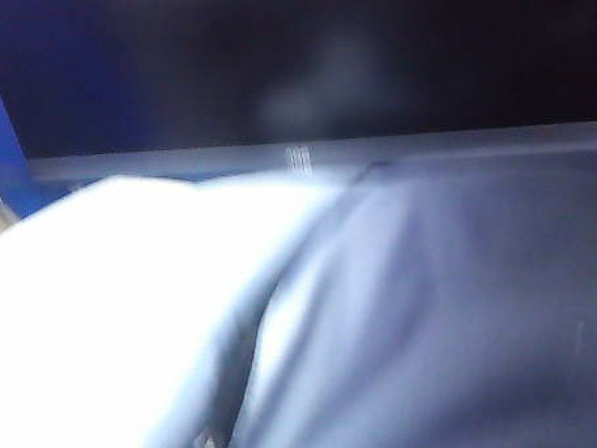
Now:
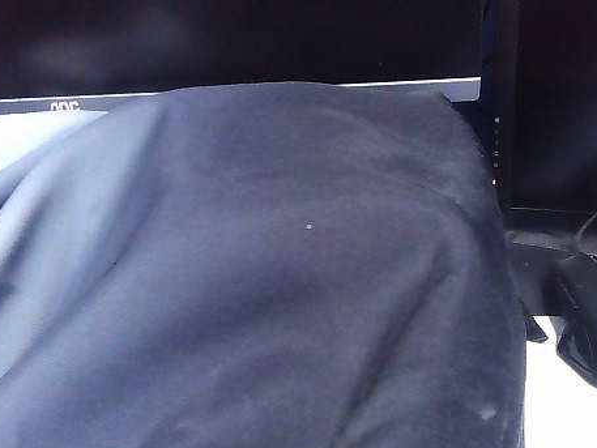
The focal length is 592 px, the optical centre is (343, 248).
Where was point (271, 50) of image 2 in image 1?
[484, 102]
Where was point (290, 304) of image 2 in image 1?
[561, 415]
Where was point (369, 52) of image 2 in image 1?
[585, 100]
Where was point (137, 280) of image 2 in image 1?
[421, 376]
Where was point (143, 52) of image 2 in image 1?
[365, 109]
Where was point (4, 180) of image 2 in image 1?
[286, 259]
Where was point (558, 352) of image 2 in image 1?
out of view
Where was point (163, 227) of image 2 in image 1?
[437, 327]
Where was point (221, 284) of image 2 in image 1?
[495, 387]
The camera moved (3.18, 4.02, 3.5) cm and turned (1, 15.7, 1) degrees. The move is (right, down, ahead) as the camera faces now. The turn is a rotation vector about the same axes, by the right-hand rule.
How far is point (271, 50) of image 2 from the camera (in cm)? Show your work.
Match in image 1: (484, 102)
Lens distortion: small
Corrected for the turn = (484, 102) rotated by (-1, -15.7, -1) degrees = (317, 116)
Parallax in y = 116 - 50 = 66 px
Pixels from centre = 116 - 248 = -132 px
Depth = (focal length * move down - pixels from centre * move ahead) / parallax = (592 * 4.02 - (-132) * 3.5) / 66 = (2379.84 - (-462)) / 66 = 2841.84 / 66 = 43.1 cm
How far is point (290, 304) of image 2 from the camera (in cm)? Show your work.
Match in image 1: (561, 415)
Lens distortion: small
Corrected for the turn = (561, 415) rotated by (-1, -15.7, -1) degrees = (393, 414)
Parallax in y = 414 - 304 = 110 px
Pixels from centre = 414 - 248 = 166 px
Depth = (focal length * move down - pixels from centre * move ahead) / parallax = (592 * 4.02 - 166 * 3.5) / 110 = (2379.84 - 581) / 110 = 1798.84 / 110 = 16.4 cm
